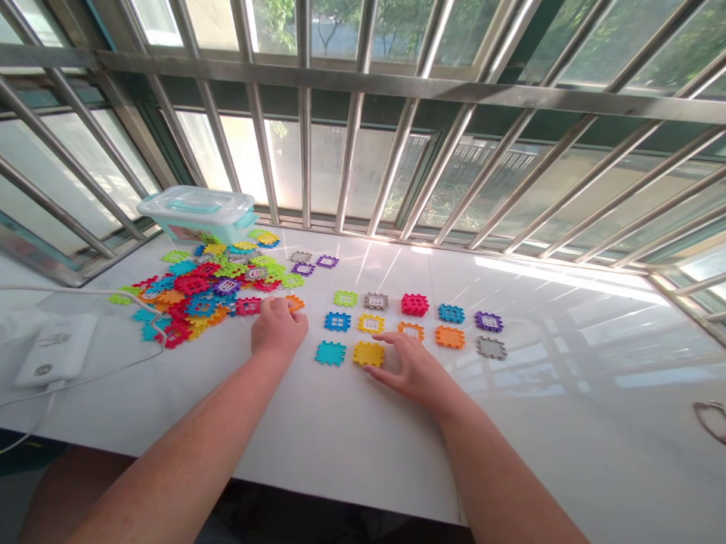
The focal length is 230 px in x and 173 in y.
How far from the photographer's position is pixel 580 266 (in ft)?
2.576

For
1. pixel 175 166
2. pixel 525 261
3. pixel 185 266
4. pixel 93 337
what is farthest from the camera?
pixel 525 261

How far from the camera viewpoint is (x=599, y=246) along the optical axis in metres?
0.716

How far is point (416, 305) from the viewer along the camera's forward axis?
51.3cm

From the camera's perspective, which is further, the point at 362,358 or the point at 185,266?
the point at 185,266

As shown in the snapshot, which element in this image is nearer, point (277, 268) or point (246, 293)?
point (246, 293)

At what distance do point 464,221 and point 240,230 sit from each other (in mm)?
4030

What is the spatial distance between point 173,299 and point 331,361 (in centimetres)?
36.1

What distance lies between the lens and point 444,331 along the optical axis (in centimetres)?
49.7

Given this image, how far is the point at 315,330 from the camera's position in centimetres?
45.5

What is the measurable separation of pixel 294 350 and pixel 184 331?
0.726 feet

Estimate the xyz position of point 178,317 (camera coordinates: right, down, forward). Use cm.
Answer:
(-35.9, 11.6, 41.1)

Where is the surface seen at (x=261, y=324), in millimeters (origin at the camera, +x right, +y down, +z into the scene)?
(-178, 121, 389)

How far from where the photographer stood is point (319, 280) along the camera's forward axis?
92.1 centimetres

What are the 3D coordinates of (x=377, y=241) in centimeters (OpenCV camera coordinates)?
(4.0, -12.1, 72.0)

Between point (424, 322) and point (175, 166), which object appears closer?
point (424, 322)

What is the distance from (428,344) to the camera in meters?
0.485

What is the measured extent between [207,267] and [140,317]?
0.601 ft

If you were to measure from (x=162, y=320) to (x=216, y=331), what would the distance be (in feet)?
0.382

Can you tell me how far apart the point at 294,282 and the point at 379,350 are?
0.268 m

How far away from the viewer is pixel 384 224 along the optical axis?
78.4 cm

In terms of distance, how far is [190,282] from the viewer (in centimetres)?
46.9

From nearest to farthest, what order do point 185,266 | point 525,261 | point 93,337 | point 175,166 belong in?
point 93,337, point 185,266, point 175,166, point 525,261
